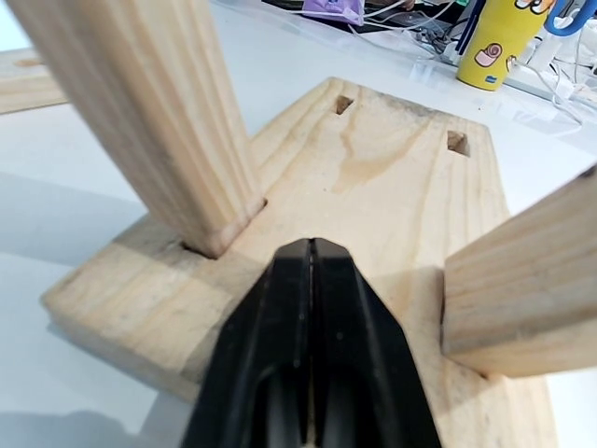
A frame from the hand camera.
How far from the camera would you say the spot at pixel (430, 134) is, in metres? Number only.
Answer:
0.178
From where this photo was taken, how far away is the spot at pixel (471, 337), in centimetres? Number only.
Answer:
8.1
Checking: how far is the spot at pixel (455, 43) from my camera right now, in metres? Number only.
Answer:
0.501
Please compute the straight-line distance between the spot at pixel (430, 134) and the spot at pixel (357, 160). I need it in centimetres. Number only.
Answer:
6.4
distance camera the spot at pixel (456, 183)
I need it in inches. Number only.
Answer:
5.7
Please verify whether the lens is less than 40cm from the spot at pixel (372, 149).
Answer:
Yes
